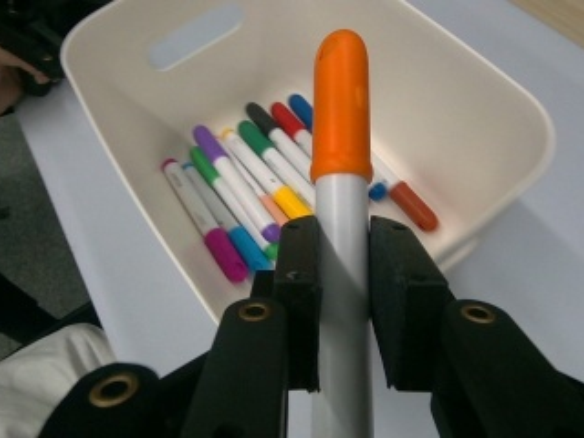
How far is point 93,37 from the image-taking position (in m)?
0.265

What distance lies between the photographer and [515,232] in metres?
0.308

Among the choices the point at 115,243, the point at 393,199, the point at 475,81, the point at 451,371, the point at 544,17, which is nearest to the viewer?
the point at 451,371

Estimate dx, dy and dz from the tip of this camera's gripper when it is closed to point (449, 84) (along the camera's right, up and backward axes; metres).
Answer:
(0.081, 0.085, -0.118)

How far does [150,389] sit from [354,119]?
84 mm

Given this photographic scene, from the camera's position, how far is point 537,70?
1.214ft

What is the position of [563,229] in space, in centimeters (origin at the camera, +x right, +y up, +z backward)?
(21.2, -0.8, -30.3)

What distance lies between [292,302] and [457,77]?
19.9 centimetres

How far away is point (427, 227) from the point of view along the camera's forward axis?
0.301 m

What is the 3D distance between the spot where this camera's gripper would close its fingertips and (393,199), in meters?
0.218

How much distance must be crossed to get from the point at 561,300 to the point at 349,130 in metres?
0.263

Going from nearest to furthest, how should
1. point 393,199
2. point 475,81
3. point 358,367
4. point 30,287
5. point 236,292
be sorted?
point 358,367 → point 475,81 → point 236,292 → point 393,199 → point 30,287

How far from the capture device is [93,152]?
40.5 cm

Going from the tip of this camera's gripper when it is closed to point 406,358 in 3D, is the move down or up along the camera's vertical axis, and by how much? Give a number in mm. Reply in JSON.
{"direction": "down", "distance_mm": 20}

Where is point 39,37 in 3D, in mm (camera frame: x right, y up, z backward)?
(-226, 162, -358)

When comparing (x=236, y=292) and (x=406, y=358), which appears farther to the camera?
(x=236, y=292)

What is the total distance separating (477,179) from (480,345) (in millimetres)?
220

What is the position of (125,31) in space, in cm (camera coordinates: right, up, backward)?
(-11.6, 13.0, -27.7)

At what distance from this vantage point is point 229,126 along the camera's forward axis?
1.237 feet

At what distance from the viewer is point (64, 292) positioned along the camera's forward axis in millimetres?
1124

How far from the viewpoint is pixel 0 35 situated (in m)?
0.353

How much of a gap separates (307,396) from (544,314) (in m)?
0.180

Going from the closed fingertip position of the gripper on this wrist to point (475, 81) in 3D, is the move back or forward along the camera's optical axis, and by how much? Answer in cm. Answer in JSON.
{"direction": "forward", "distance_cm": 9.8}

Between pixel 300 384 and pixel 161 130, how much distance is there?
312mm

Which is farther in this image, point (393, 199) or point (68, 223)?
point (68, 223)

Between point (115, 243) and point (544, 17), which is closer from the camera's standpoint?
point (115, 243)

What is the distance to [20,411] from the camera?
350mm
